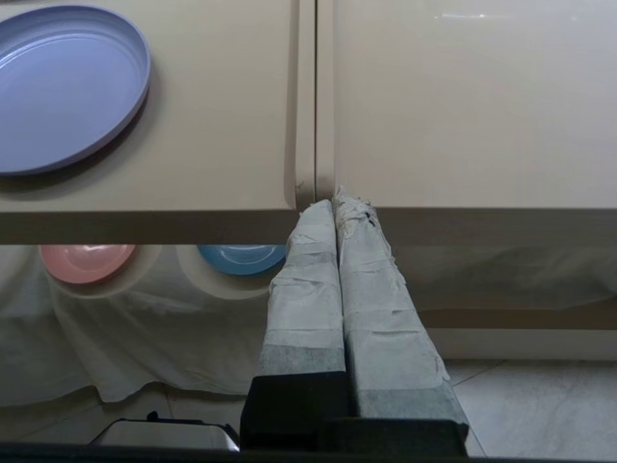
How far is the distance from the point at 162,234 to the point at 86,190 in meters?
0.071

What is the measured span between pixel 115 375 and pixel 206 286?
36.8cm

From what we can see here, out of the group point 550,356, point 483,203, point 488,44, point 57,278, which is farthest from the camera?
point 550,356

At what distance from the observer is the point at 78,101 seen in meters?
0.383

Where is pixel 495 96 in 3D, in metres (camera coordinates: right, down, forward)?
(0.167, -0.120, 0.372)

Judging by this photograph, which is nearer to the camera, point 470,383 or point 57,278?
point 57,278

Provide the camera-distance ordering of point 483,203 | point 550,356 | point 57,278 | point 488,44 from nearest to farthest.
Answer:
point 483,203, point 488,44, point 57,278, point 550,356

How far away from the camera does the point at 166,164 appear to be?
0.350 meters

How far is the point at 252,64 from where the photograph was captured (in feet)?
1.303

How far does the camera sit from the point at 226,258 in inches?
29.51

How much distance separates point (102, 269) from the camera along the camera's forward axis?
748mm

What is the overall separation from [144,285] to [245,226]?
485 mm

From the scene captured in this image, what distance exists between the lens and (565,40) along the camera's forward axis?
0.401 meters

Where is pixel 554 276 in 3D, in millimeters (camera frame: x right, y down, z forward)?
(430, 80, 731)

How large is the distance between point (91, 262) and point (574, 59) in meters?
0.783

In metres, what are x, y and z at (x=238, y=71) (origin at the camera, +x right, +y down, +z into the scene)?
(-0.067, -0.151, 0.394)

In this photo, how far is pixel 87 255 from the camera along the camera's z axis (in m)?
0.771

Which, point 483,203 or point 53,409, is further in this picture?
point 53,409

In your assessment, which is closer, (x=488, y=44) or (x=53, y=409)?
(x=488, y=44)

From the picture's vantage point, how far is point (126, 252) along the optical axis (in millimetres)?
750

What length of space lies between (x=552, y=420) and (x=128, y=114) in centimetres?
124.4

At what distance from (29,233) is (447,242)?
1.219ft

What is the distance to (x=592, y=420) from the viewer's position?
109.4 cm
